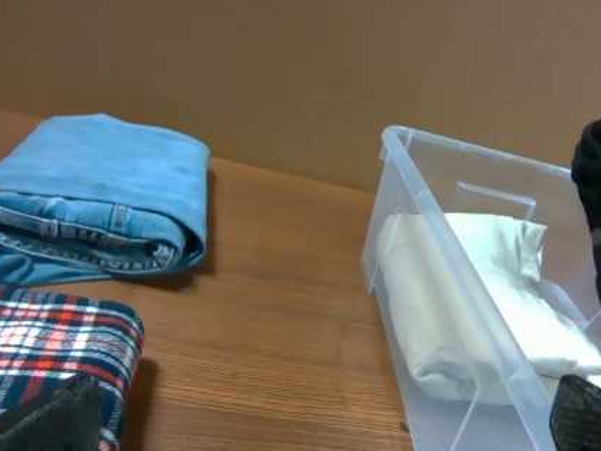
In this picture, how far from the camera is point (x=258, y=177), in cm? 58.6
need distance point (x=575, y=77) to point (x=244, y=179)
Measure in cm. 41.8
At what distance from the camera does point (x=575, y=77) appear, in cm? 54.2
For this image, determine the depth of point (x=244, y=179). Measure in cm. 57.3
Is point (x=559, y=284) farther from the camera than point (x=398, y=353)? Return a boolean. True
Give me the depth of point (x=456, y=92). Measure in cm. 55.4
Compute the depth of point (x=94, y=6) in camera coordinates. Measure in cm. 51.3
